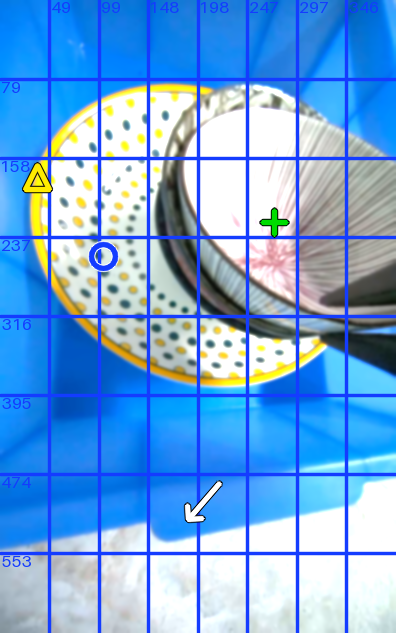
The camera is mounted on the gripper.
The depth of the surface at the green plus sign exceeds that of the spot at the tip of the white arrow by 48 mm.
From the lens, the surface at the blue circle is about 144 mm away.
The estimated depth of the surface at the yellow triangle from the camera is 120 mm.
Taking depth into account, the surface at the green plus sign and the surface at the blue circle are 102 mm apart.
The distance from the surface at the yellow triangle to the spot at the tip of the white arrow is 175 mm.
